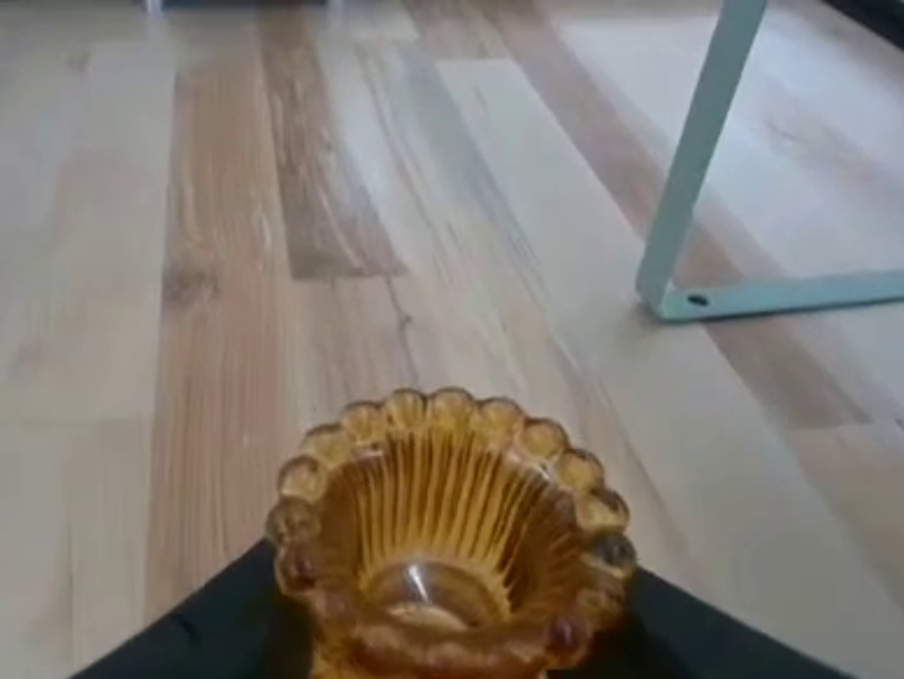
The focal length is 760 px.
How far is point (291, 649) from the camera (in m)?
0.085
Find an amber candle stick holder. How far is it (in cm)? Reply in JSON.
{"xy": [449, 522], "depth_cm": 10.2}
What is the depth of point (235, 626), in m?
0.072
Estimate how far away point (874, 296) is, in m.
0.253
